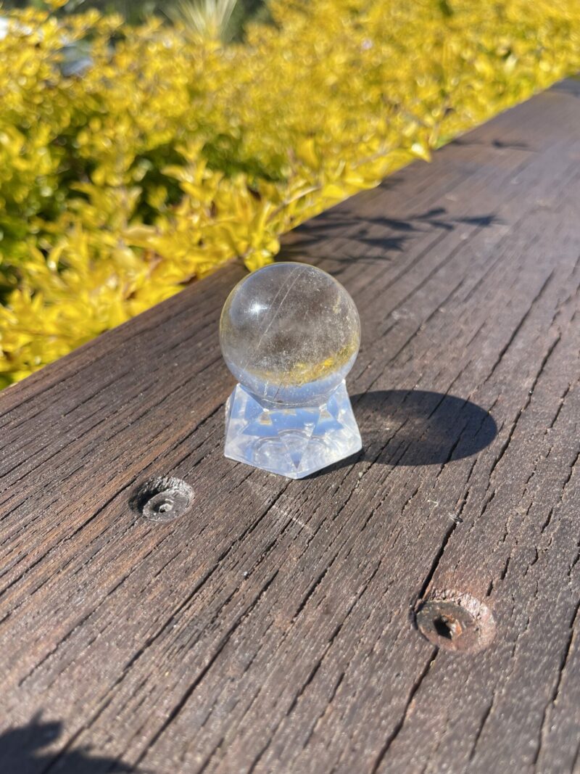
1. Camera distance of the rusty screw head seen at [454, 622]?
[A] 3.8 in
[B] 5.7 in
B
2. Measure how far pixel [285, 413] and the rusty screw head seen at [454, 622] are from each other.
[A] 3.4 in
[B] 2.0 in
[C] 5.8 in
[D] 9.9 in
B
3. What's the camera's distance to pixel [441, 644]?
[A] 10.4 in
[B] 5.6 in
B
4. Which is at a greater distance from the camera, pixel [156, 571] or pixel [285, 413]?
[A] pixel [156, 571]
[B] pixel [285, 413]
B
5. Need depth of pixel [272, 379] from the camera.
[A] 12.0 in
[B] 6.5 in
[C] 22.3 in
B
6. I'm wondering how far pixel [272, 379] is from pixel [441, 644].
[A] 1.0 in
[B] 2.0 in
B
